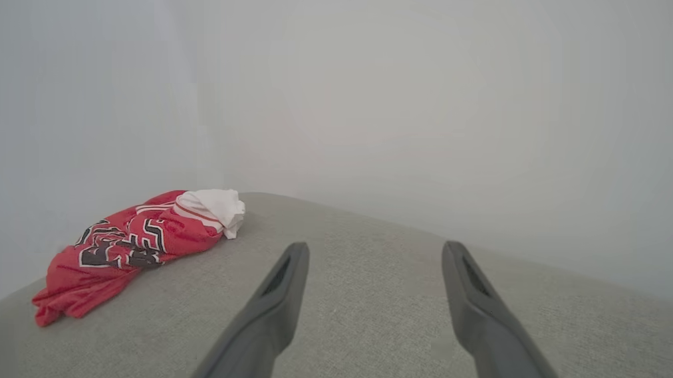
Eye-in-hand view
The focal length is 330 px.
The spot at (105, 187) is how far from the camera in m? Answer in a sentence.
It's about 0.905 meters away.

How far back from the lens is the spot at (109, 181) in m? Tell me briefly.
Approximately 0.909 meters.

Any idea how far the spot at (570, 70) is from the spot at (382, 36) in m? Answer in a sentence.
They're about 0.270 meters apart.

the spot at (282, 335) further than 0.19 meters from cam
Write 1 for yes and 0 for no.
0

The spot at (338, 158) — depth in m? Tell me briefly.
0.665 meters or so.

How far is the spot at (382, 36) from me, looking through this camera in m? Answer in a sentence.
The camera is 0.515 meters from the spot at (382, 36).

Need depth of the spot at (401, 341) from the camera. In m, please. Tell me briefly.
0.268 meters, roughly.

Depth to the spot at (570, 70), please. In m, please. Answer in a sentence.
I'd estimate 0.380 meters.

